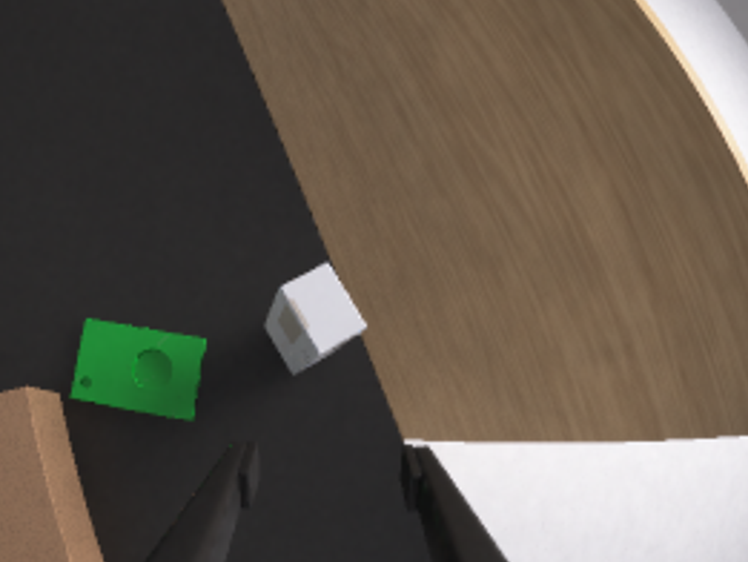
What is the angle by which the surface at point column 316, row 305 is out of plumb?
roughly 90 deg
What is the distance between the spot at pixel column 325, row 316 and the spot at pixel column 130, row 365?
roughly 6 inches
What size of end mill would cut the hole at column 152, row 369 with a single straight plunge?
roughly 1 inch
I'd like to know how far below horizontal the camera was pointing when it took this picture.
roughly 66 deg
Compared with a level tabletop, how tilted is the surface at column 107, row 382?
roughly 1 deg
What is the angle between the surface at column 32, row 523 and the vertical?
roughly 90 deg
